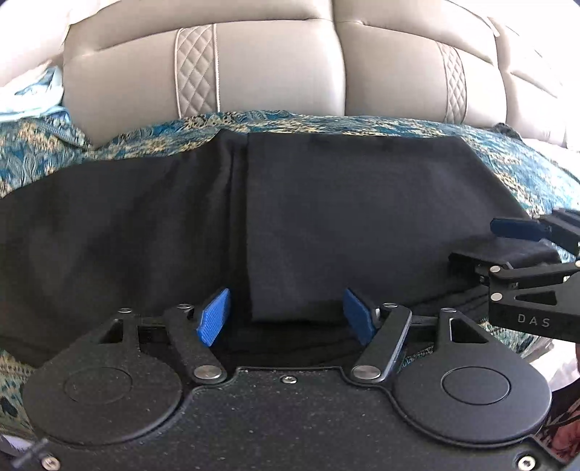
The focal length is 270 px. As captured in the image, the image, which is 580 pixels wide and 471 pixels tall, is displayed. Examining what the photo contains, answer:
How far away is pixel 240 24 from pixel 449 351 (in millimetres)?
658

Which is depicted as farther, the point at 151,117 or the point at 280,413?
the point at 151,117

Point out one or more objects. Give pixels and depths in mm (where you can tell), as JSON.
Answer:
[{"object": "blue patterned cover", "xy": [43, 152]}, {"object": "beige sofa", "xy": [275, 69], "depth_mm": 506}]

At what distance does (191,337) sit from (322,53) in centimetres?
63.2

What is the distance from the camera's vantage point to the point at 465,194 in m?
0.256

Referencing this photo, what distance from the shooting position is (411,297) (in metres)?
0.169

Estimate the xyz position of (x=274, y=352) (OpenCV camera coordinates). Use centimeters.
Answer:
(-0.9, 6.9, 14.2)

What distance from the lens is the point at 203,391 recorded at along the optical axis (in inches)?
2.08

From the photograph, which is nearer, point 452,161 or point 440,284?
point 440,284

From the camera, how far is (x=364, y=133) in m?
0.391

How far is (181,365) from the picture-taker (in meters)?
0.062

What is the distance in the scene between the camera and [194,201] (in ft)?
0.735

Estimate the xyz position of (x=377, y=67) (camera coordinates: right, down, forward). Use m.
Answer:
(0.217, -0.404, 0.556)

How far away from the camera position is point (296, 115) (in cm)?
53.0

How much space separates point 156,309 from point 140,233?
2.96 inches

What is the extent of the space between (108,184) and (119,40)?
493 mm

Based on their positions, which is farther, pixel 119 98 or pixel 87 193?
pixel 119 98

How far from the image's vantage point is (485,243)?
20.4cm
